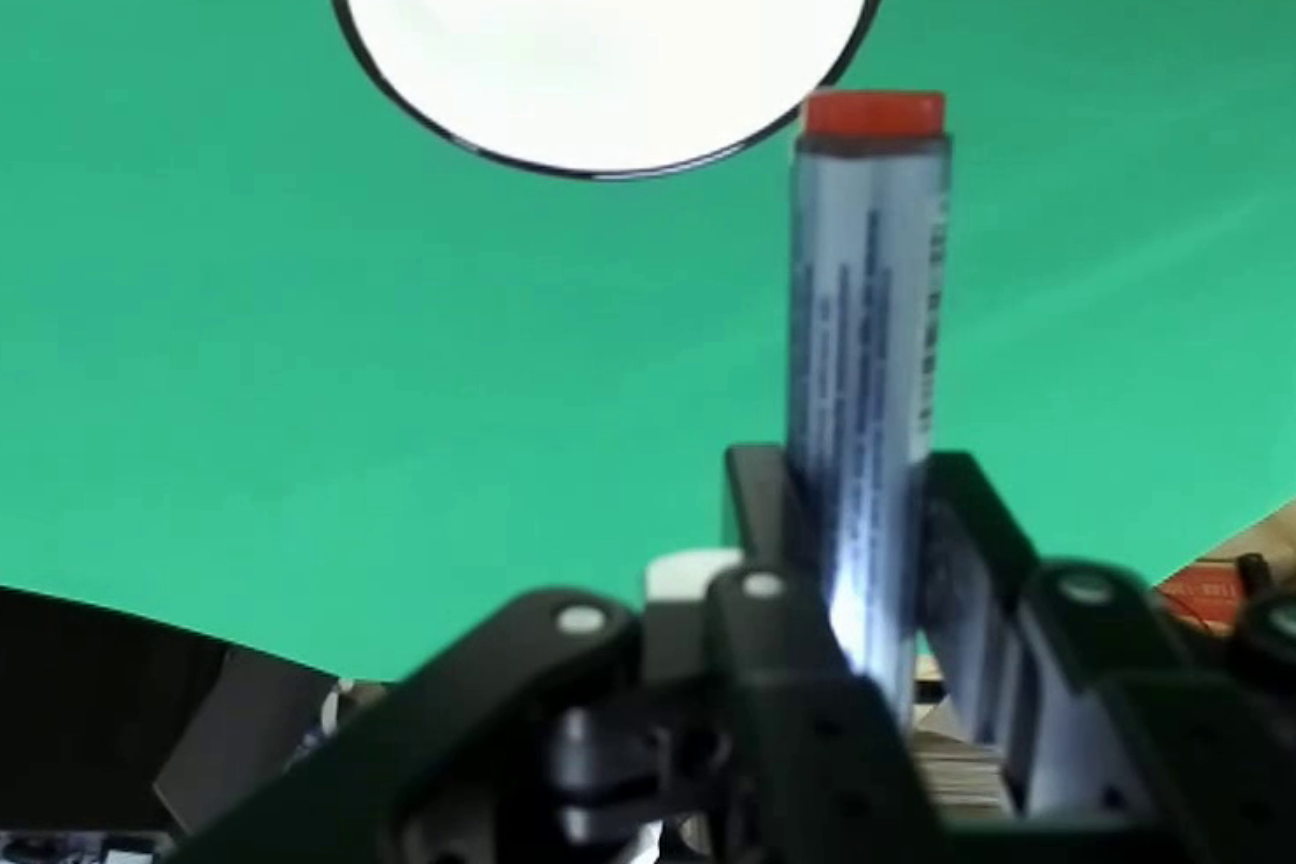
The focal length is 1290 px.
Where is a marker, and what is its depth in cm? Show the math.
Position in the image: (867, 332)
Endpoints: (788, 392), (931, 402)
Apparent span = √((931 − 788)² + (402 − 392)²) = 143 px
Actual span ≈ 1.7 cm
Depth = focal length × actual span ÷ apparent span = 1290 × 1.7 ÷ 143 = 15.3 cm
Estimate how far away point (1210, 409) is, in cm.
50.3
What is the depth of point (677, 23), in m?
0.235
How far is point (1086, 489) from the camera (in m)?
0.557
